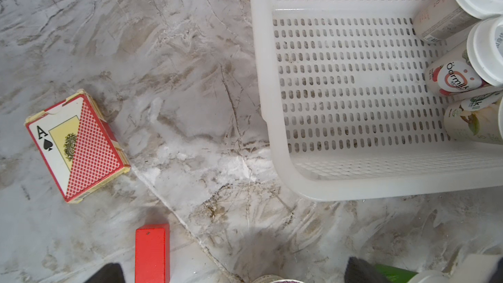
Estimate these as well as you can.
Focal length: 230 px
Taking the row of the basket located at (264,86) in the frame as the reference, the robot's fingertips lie below it.
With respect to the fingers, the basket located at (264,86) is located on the right.
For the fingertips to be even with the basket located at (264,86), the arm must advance 0.118 m.
